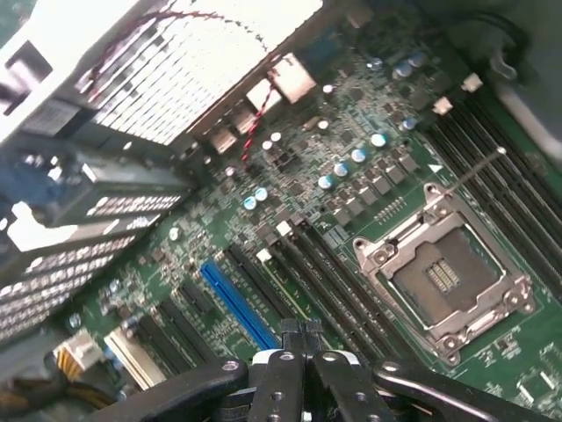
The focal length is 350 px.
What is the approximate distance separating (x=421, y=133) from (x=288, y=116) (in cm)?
8.3

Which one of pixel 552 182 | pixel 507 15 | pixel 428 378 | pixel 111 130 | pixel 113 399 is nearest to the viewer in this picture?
pixel 428 378

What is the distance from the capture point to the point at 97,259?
212 mm

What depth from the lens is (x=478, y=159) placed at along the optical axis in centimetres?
20.8

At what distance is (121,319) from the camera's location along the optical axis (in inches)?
9.69

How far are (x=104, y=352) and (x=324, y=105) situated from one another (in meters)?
0.226

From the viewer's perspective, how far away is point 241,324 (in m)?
0.236

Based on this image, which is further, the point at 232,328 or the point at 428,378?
the point at 232,328

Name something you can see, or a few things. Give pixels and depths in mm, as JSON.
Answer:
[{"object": "CPU socket", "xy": [447, 282], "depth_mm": 217}]

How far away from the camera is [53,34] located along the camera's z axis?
0.080 meters

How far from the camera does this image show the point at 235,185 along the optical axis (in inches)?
9.09

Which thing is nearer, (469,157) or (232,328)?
(469,157)

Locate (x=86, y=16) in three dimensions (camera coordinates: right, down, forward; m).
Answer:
(-0.045, -0.046, 0.079)

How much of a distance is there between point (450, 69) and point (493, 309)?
0.493 feet

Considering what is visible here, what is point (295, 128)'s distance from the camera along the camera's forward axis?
0.735 feet

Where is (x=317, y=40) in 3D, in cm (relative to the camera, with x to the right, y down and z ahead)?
(2.2, -10.5, 20.6)

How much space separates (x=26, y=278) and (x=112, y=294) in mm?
94

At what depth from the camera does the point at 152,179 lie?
17.5cm
